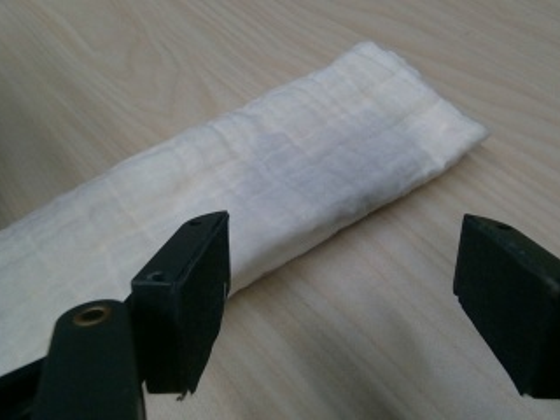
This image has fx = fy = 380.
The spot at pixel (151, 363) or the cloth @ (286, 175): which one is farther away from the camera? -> cloth @ (286, 175)
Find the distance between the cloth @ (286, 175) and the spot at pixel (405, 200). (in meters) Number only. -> 0.050
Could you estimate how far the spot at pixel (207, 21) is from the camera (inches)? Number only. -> 8.8
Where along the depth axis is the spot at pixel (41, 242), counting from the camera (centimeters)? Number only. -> 15.7
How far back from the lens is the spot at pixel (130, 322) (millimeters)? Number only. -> 65
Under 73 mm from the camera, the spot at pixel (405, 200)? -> no
